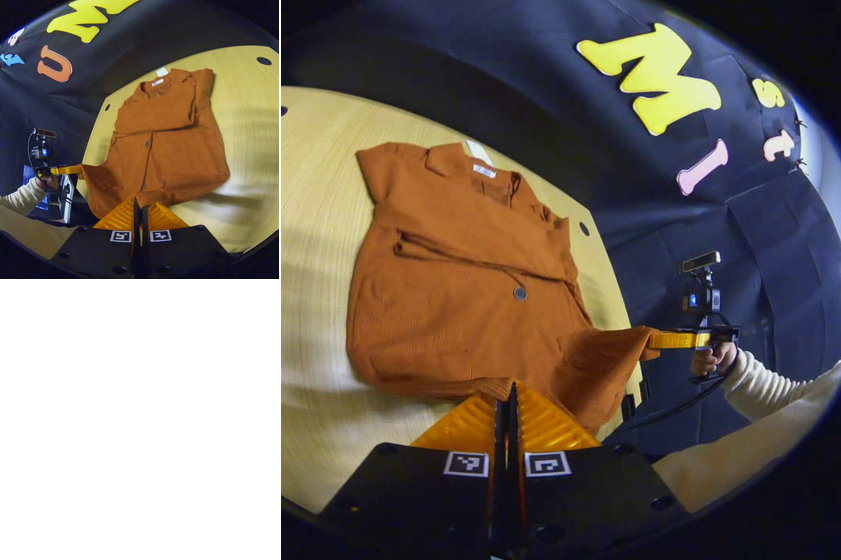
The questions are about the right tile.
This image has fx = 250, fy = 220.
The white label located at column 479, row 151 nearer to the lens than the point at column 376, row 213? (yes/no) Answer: no
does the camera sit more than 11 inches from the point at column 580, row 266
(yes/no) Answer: yes
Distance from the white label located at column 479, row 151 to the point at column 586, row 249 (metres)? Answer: 0.405 metres
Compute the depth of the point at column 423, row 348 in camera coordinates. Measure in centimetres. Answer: 20.1 centimetres
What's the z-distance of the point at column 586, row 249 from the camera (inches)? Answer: 27.5 inches
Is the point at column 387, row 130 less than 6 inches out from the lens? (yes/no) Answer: no
